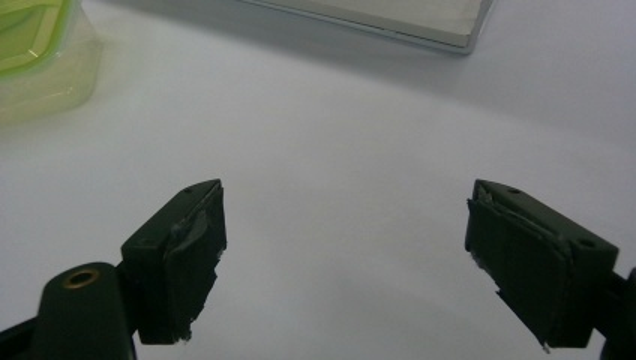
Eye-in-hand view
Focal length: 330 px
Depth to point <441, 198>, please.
18.3 centimeters
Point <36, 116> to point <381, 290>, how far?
30.0 centimeters
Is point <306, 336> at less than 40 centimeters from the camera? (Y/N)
Y
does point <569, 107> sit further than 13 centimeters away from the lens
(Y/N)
Y
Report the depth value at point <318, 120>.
22.1 centimeters
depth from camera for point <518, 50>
22.2 centimeters
